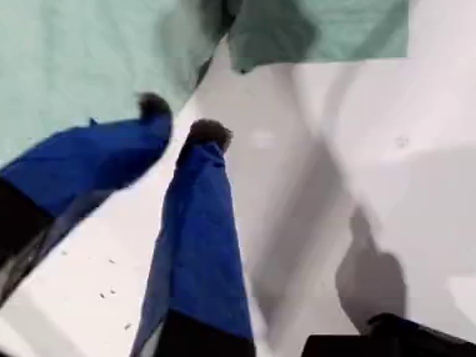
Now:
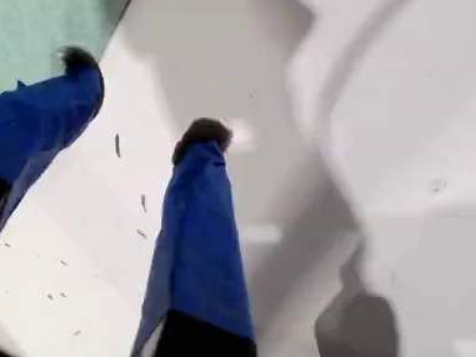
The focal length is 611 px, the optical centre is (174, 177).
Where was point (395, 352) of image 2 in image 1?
[403, 297]
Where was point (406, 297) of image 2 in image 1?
[399, 242]
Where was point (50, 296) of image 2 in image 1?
[102, 295]
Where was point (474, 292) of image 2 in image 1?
[454, 229]
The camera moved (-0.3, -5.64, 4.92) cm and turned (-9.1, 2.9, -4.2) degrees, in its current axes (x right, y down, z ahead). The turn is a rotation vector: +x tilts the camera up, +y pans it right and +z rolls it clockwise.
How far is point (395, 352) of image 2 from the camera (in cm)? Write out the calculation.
Same point in image 1: (403, 297)
Lens distortion: small
Corrected for the turn = (403, 297) rotated by (9.1, -2.9, 4.2) degrees = (359, 212)
Parallax in y = 212 − 352 = -140 px
Pixels from centre = 212 − 177 = 35 px
Depth = (focal length × move down − pixels from centre × move ahead) / parallax = (611 × (-5.64) − 35 × 4.92) / (-140) = (-3446.04 − 172.2) / (-140) = -3618.24 / (-140) = 25.8 cm
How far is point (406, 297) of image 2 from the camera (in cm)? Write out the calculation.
Same point in image 1: (399, 242)
Lens distortion: small
Corrected for the turn = (399, 242) rotated by (9.1, -2.9, 4.2) degrees = (362, 159)
Parallax in y = 159 − 297 = -138 px
Pixels from centre = 159 − 177 = -18 px
Depth = (focal length × move down − pixels from centre × move ahead) / parallax = (611 × (-5.64) − (-18) × 4.92) / (-138) = (-3446.04 − (-88.56)) / (-138) = -3357.48 / (-138) = 24.3 cm
